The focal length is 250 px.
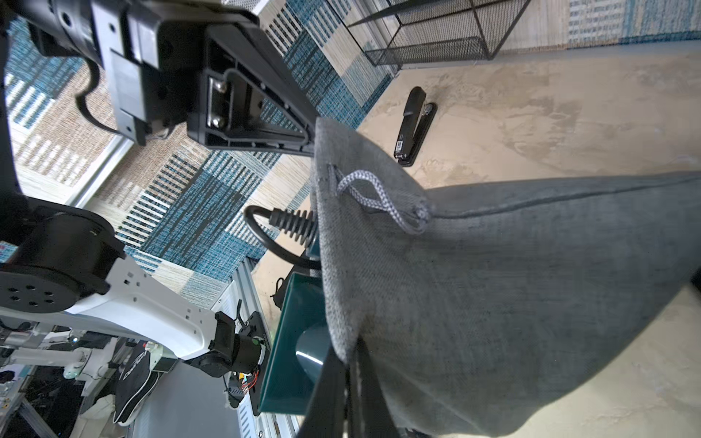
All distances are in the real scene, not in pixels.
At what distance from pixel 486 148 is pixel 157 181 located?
2.387 feet

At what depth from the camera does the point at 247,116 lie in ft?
0.537

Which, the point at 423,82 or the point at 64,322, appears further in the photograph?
the point at 423,82

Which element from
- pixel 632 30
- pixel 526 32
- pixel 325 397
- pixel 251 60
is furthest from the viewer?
pixel 526 32

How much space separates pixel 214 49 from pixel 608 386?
0.400 metres

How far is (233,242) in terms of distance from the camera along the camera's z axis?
0.757m

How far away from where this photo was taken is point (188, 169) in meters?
0.625

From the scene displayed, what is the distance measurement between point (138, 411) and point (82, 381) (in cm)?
55.7

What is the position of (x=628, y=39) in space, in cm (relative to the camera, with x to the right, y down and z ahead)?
(42.2, -24.7, 36.7)

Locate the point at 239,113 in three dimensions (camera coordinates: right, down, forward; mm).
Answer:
(-68, -61, 156)

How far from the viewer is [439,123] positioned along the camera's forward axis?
521 mm

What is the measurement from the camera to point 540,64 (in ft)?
1.421

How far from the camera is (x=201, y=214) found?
682 millimetres

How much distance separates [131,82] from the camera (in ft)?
0.397

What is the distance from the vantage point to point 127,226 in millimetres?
608

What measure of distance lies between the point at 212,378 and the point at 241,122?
66.8cm
